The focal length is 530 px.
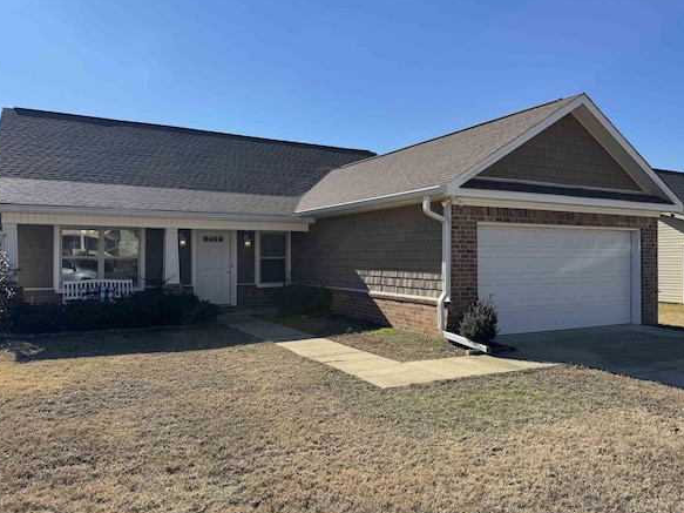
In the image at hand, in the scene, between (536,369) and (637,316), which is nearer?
(536,369)

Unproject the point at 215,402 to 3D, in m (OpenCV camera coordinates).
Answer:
(-1.45, 1.66, 6.09)

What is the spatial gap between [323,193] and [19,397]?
9.85 meters

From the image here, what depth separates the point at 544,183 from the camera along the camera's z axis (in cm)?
1086

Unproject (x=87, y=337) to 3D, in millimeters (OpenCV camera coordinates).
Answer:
(-5018, 1594, 10473)

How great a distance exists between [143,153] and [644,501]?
15.3 meters

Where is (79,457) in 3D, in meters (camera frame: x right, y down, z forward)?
(-2.21, 1.69, 4.49)

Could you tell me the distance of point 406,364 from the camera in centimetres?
823

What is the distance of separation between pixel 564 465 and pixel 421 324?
20.4ft

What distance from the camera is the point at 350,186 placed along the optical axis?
13773 mm

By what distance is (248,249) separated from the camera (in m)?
15.3

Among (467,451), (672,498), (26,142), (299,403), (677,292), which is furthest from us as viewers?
(677,292)

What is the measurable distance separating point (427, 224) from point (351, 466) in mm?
6686

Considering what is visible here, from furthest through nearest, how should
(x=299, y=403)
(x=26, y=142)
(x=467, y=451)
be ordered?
1. (x=26, y=142)
2. (x=299, y=403)
3. (x=467, y=451)

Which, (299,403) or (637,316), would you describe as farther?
(637,316)

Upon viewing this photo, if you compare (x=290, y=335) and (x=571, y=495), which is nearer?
(x=571, y=495)

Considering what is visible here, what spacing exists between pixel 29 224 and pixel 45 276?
4.16 ft

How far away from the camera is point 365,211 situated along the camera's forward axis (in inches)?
487

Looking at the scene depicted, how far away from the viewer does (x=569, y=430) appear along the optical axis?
5174mm

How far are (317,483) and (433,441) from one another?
1330mm

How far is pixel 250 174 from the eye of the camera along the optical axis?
53.7 feet

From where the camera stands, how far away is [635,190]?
12.3 m

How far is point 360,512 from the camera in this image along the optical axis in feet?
11.8
